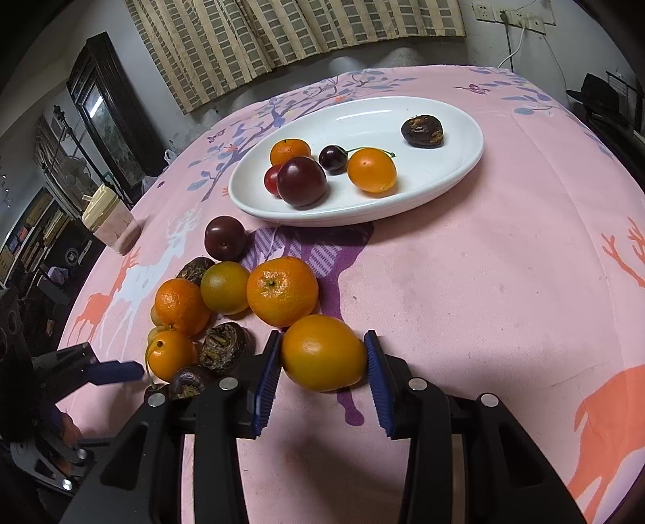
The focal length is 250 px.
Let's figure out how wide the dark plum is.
Maybe 4.0 cm.
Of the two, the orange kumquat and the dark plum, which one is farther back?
The dark plum, it's more distant.
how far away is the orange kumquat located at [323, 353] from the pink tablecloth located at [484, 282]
roughly 9.6 cm
